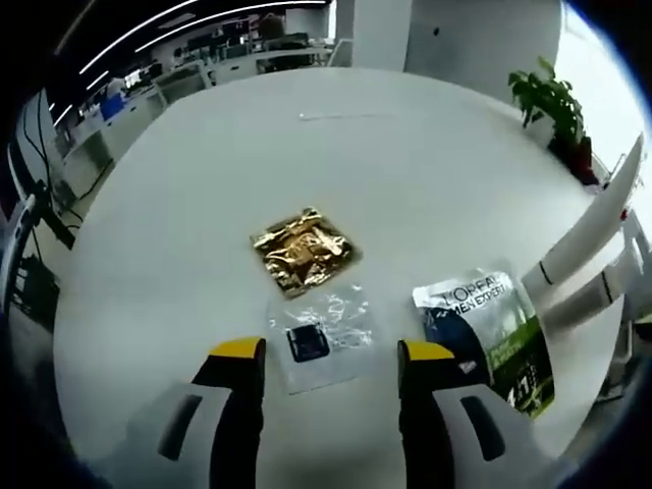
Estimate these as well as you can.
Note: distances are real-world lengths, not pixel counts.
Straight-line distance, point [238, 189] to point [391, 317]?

I'd say 185 millimetres.

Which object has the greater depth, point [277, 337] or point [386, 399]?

Point [277, 337] lies farther out.

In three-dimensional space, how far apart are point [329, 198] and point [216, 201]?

Looks like 116 millimetres.

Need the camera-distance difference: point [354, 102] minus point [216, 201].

Around 167 millimetres deeper.

